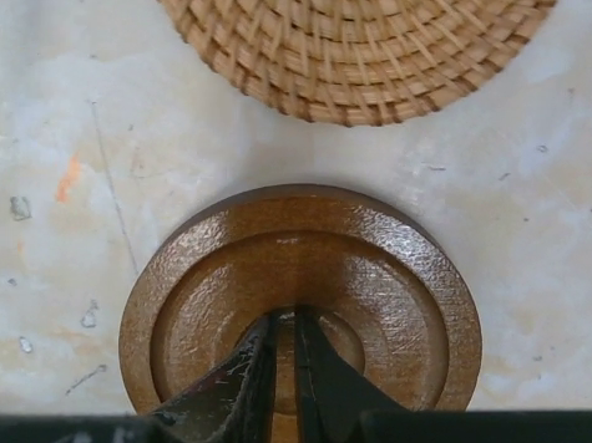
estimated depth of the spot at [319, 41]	12.1cm
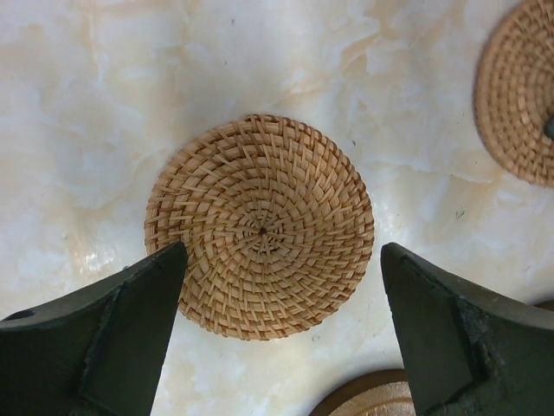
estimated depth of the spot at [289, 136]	15.3cm
